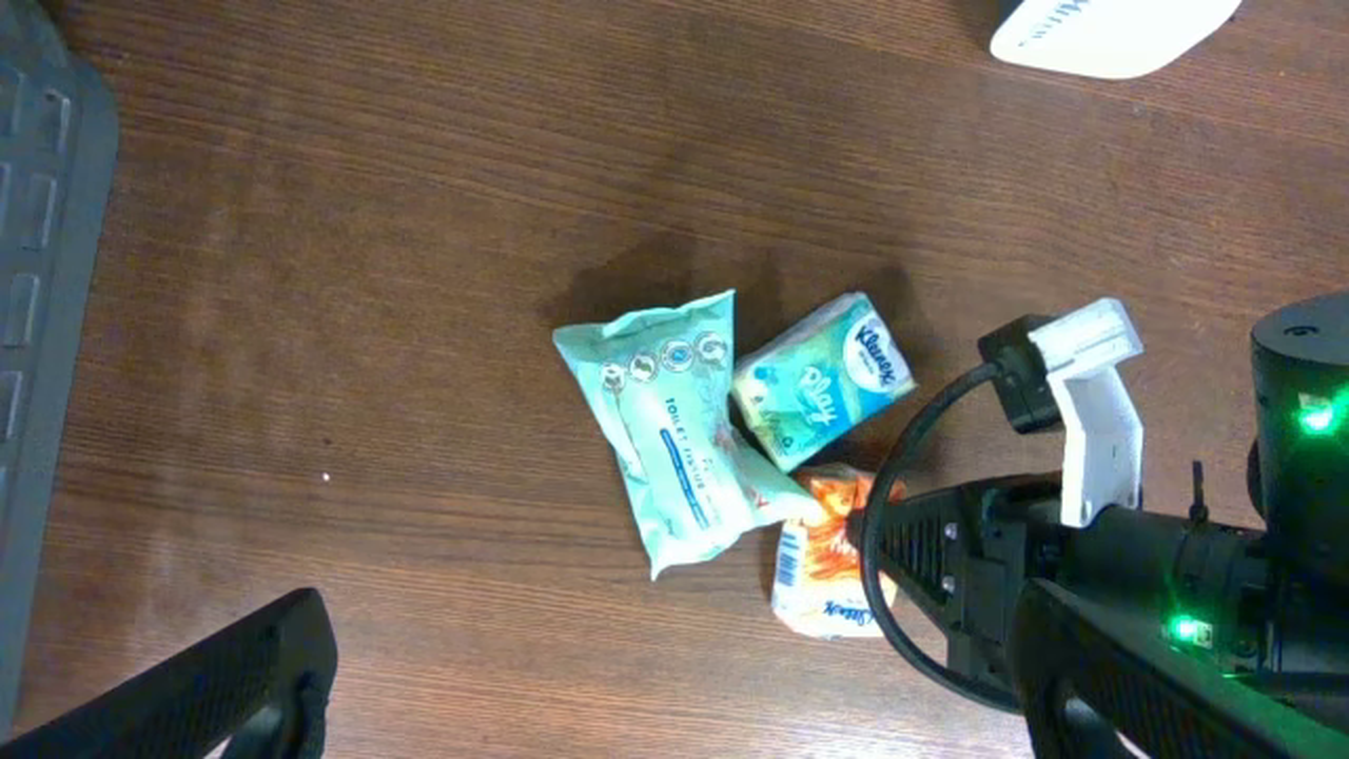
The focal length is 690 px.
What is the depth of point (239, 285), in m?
0.304
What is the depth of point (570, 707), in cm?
32.9
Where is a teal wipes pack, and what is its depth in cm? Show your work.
Pixel: (648, 361)
Edge pixels: (641, 310), (731, 544)
Apparent size = √((731 − 641)² + (544 − 310)²) = 251 px
Physical size ≈ 11.0 cm
Depth = focal length × physical size ÷ apparent size = 690 × 11.0 ÷ 251 = 30.2 cm
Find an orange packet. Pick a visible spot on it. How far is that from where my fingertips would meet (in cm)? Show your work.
Where the fingertips would meet: at (669, 623), depth ≈ 9.5 cm
Orange packet: at (823, 610), depth ≈ 31.7 cm
Ahead = object depth − fingertip depth = 31.7 − 9.5 = 22.2 cm
Right of the fingertips ≈ 6.9 cm
Down from the fingertips ≈ 7.3 cm
Distance = √(ahead² + right² + down²) = √(22.2² + 6.9² + 7.3²) = 24.4 cm
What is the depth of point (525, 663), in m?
0.325
